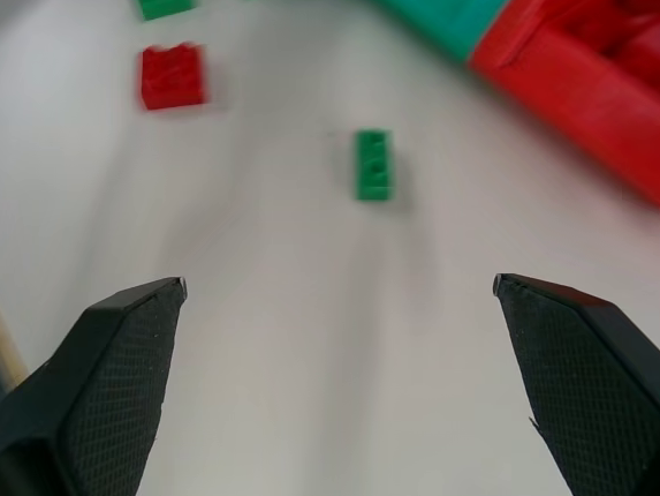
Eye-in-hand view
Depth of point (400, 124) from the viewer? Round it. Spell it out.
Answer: Twenty-two centimetres
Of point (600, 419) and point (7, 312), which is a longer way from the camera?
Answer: Point (7, 312)
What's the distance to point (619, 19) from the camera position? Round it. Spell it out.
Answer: Twenty centimetres
